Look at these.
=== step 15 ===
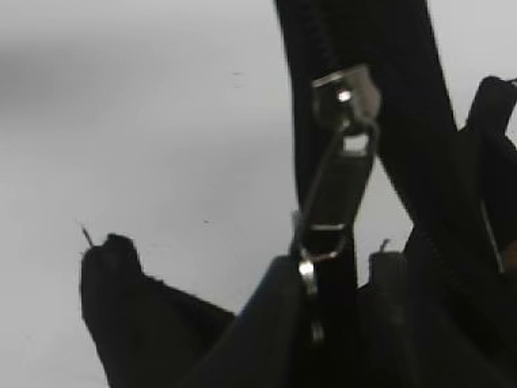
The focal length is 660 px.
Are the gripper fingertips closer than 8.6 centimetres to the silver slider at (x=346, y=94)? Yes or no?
yes
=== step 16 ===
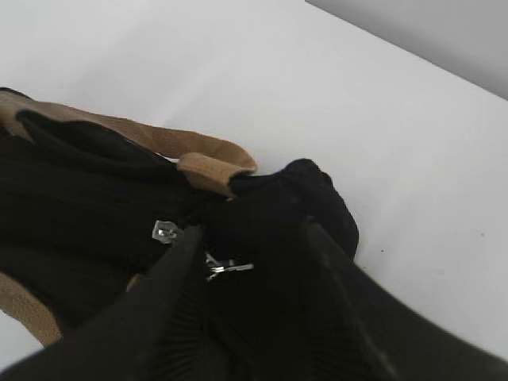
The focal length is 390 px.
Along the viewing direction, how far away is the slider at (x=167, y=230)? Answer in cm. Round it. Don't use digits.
fifteen centimetres
